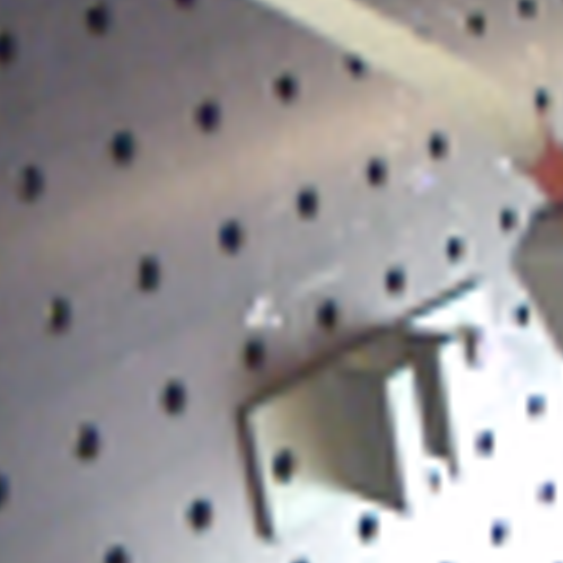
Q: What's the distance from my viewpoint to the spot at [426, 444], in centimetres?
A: 25.9
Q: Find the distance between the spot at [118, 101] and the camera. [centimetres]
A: 22.4
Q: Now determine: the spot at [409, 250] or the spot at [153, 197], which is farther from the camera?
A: spot at [409, 250]
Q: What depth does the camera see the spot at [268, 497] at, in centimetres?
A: 24.5
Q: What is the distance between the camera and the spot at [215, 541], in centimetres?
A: 24.2
